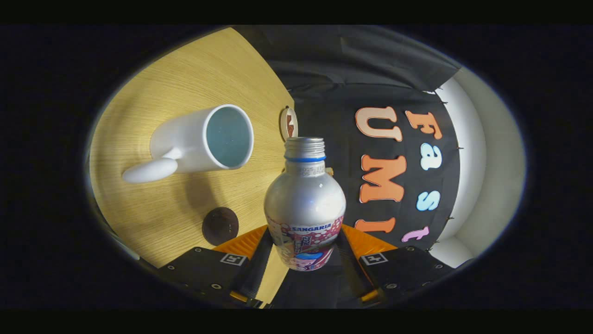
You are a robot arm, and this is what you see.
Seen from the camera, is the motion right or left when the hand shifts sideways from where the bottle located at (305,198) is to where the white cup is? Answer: left
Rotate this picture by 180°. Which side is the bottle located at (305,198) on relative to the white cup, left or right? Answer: left
